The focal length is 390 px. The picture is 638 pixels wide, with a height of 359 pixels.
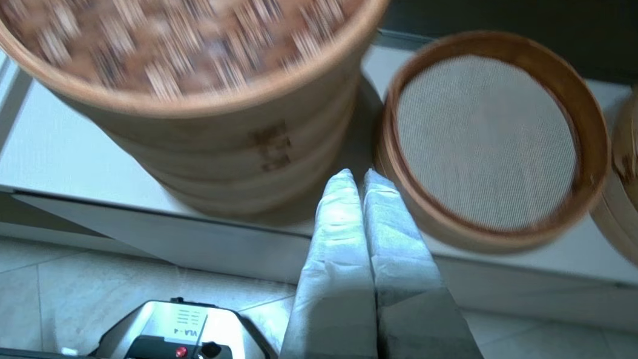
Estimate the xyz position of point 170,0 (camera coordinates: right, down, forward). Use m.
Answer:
(-0.100, -0.120, 0.264)

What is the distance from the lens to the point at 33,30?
0.238 m

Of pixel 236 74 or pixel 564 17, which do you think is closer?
pixel 236 74

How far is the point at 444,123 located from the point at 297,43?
0.277 m

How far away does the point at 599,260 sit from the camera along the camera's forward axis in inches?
18.02

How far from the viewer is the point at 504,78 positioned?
492 millimetres

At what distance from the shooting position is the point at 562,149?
18.45 inches

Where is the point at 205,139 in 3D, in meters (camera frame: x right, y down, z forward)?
(-0.071, -0.025, 0.247)

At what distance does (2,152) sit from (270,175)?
354 millimetres

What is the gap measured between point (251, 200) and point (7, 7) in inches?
9.19

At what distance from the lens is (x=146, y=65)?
0.250 metres

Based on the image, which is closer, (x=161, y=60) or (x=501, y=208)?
(x=161, y=60)

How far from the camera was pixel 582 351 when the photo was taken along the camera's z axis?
1175 millimetres

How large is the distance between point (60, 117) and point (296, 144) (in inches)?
13.45

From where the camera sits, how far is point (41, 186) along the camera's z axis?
0.452 m

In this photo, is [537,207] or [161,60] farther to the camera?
[537,207]

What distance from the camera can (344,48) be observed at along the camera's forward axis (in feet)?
0.766

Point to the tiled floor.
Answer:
(46, 272)
